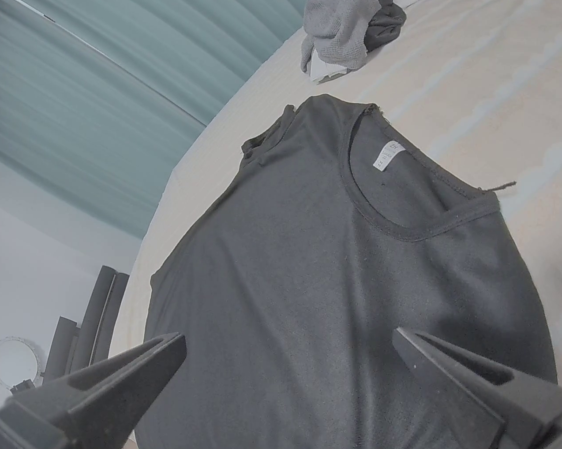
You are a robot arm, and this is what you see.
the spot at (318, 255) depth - 7.9 inches
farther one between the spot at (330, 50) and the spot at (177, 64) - the spot at (177, 64)
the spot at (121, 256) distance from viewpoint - 85.2 inches
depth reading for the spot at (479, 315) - 3.7 inches
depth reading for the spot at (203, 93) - 54.4 inches
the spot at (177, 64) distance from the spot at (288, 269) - 63.7 inches
